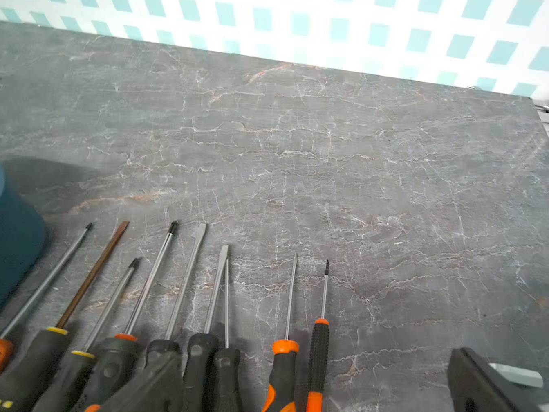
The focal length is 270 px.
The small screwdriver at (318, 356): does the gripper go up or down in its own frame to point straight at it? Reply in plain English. You'd move down.
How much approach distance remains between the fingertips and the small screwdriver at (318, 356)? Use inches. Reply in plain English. Approx. 2.9 inches.
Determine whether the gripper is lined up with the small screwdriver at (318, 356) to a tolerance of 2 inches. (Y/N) N
